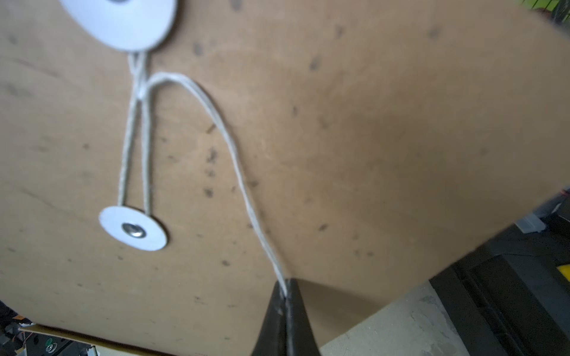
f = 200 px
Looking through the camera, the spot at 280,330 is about 7 cm away.
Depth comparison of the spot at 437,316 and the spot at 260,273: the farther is the spot at 437,316.
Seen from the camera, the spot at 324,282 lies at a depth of 9 cm.
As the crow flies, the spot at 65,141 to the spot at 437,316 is 49 cm.
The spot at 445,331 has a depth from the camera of 33 cm.
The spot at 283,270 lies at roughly 9 cm from the camera.
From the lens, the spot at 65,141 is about 7 cm away.
